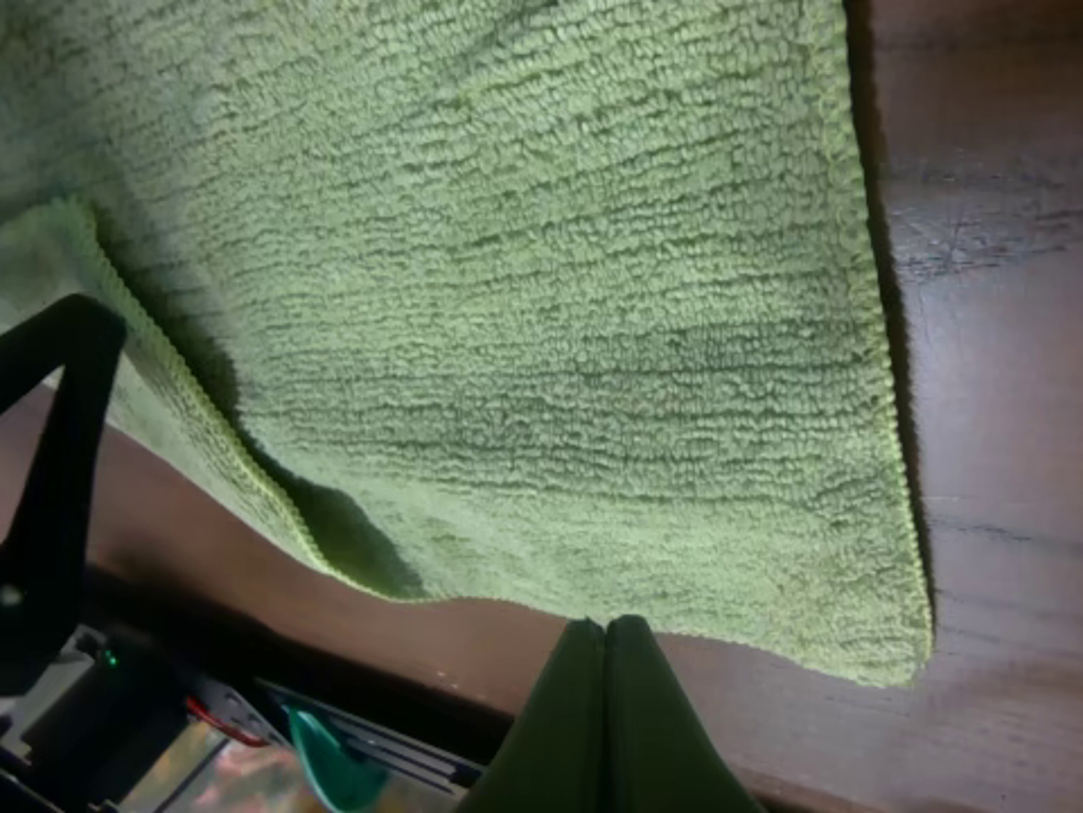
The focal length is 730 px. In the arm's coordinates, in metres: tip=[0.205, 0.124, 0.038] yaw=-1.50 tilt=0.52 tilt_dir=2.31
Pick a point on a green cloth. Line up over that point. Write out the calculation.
Green cloth: at (483, 235)
Spot straight below the gripper: (713, 426)
Error right in the picture ≈ -0.044 m
Error up in the picture ≈ 0.026 m
Picture right, in the arm's axes = (cos(yaw), sin(yaw)) = (cos(-1.50), sin(-1.50)) = (0.071, -0.997)
Picture up, in the arm's axes = (-sin(yaw), cos(yaw)) = (0.997, 0.071)
Move = error right * picture right + error up * picture up = -0.044 * (0.071, -0.997) + 0.026 * (0.997, 0.071) = (0.023, 0.046) m
Goal = tip + move = (0.205, 0.124) + (0.023, 0.046) = (0.228, 0.170) m
Length of the move = sqrt(0.023^2 + 0.046^2) = 0.051 m
Lined up to begin with (within 0.02 m)? 0.051 >= 0.02, so no
